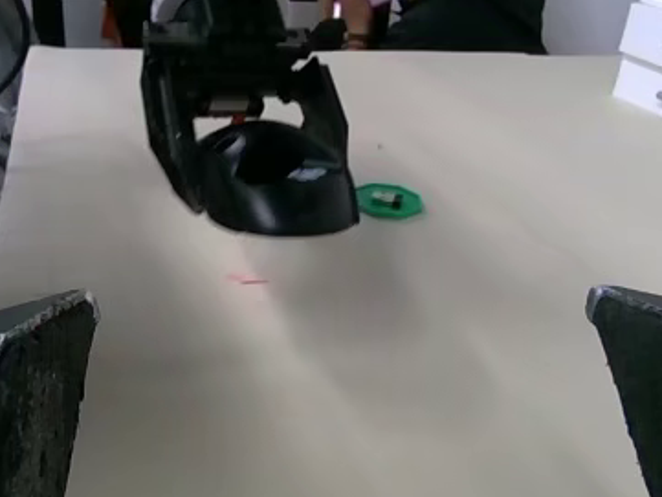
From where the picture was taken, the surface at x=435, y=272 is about 0.404 m away.
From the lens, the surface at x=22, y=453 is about 0.071 m away.
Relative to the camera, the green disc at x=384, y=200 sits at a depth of 0.473 m.
